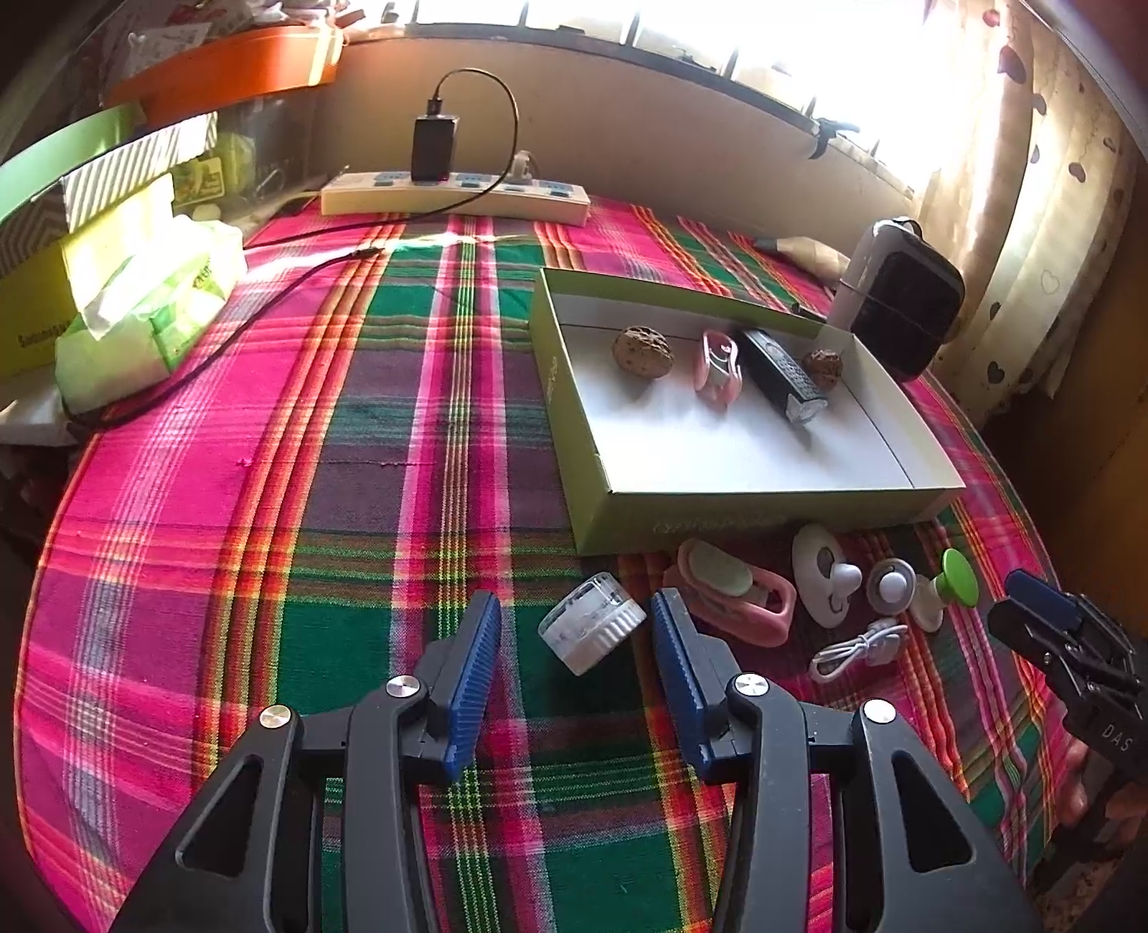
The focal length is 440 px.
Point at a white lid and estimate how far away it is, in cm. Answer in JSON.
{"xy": [600, 613], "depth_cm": 11.2}
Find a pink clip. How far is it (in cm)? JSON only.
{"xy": [715, 370], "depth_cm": 21.9}
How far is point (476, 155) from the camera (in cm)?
43.7
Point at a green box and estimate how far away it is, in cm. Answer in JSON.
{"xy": [659, 468], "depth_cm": 18.3}
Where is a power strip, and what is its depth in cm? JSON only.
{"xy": [356, 192], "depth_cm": 29.5}
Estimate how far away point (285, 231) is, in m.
0.28
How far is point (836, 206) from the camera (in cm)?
50.0
